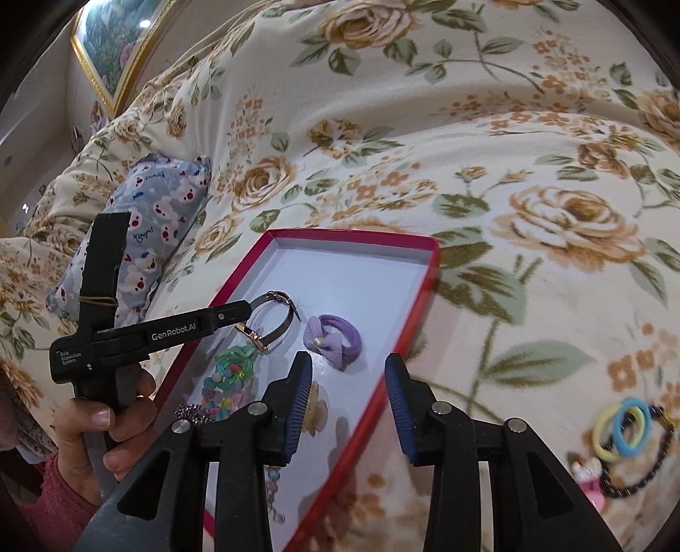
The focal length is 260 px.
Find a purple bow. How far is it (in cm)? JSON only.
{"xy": [317, 340], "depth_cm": 20.2}
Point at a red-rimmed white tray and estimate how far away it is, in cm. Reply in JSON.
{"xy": [374, 280], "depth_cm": 23.4}
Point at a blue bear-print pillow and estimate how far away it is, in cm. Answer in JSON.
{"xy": [161, 192], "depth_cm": 53.6}
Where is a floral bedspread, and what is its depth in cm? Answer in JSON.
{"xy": [513, 131], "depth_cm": 27.0}
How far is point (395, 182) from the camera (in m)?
0.329
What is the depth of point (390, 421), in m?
0.154
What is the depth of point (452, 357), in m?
0.165
